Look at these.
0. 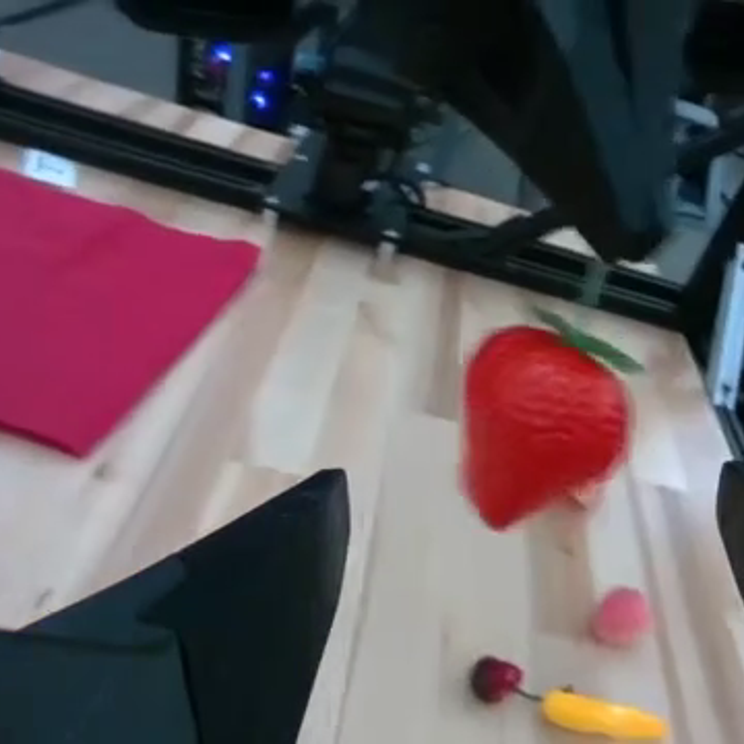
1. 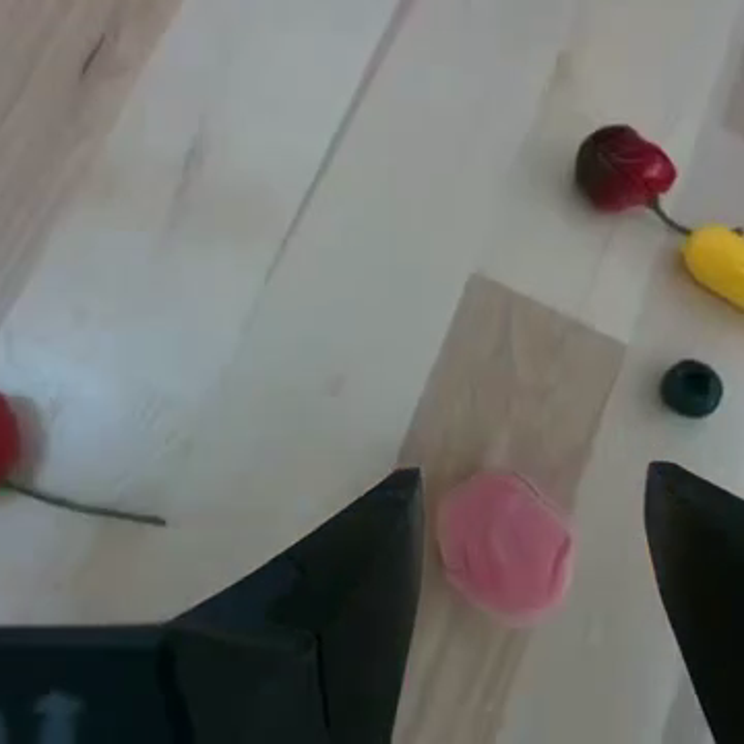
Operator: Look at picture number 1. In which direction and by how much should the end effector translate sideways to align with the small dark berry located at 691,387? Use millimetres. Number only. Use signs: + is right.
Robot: 48
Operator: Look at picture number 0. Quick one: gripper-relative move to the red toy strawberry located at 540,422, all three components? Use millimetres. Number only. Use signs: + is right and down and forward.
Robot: (2, -10, 6)
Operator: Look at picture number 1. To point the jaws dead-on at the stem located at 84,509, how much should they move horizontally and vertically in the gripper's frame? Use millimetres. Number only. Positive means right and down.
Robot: (-90, 17)
